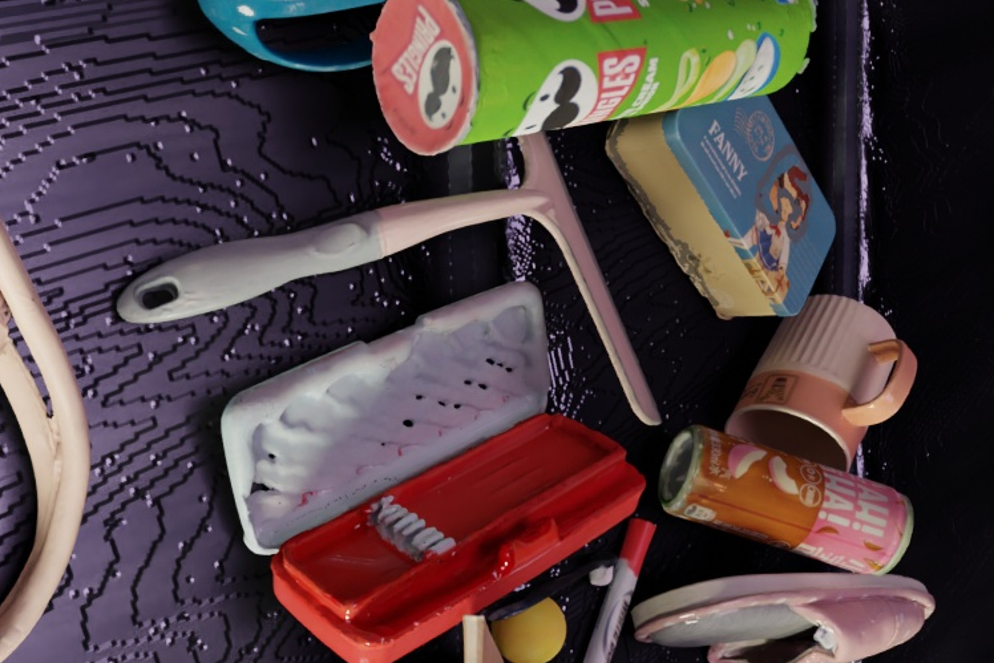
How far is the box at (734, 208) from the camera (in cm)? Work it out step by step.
Edge pixels: (677, 110), (797, 313)
True span ≈ 14.3 cm
Apparent span = √((797 − 677)² + (313 − 110)²) = 236 px
Focal length ≈ 1220 px
Depth = focal length × true span ÷ apparent span = 1220 × 14.3 ÷ 236 = 73.9 cm
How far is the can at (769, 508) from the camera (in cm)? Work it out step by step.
Edge pixels: (662, 463), (909, 544)
True span ≈ 16.0 cm
Apparent span = √((909 − 662)² + (544 − 463)²) = 260 px
Depth = focal length × true span ÷ apparent span = 1220 × 16.0 ÷ 260 = 75.1 cm
